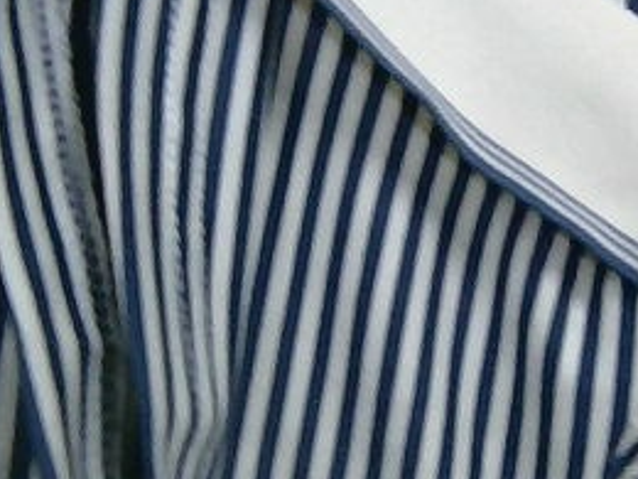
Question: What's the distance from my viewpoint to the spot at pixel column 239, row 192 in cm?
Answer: 19.2

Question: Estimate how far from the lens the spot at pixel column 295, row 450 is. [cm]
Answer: 18.7

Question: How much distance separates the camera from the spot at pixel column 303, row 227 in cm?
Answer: 19.4

